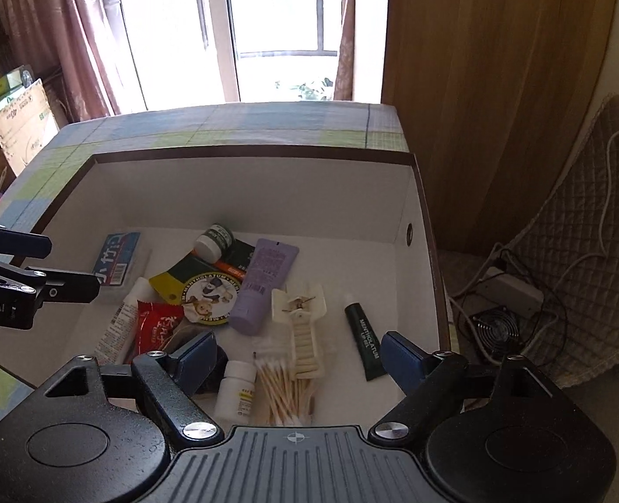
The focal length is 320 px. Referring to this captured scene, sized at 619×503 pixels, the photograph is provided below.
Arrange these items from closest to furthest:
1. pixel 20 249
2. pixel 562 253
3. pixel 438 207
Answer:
pixel 20 249 < pixel 562 253 < pixel 438 207

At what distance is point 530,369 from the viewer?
0.075 meters

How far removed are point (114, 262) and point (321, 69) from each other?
2.795 metres

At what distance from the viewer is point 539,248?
63.5 centimetres

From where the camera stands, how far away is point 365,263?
1.115ft

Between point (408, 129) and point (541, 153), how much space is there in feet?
1.151

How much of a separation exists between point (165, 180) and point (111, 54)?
5.293ft

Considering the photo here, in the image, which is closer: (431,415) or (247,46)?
(431,415)

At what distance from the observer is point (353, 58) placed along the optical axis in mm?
1202

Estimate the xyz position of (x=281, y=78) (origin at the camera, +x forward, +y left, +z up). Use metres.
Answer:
(2.461, 0.222, 1.444)

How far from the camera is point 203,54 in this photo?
183.7 centimetres

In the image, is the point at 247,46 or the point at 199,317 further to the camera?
the point at 247,46

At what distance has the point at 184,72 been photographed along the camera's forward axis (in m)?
1.726

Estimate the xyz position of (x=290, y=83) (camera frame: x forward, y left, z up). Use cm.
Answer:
(241.5, 14.2, 136.7)

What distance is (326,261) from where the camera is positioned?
34.2 cm

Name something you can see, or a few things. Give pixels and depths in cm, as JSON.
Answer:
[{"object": "small white pill bottle", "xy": [235, 390], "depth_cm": 22.9}, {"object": "lilac tube", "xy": [261, 283], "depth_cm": 30.2}, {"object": "dark green tube", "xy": [366, 338], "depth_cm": 27.3}]

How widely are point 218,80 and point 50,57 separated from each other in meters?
1.040

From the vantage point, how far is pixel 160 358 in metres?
0.089
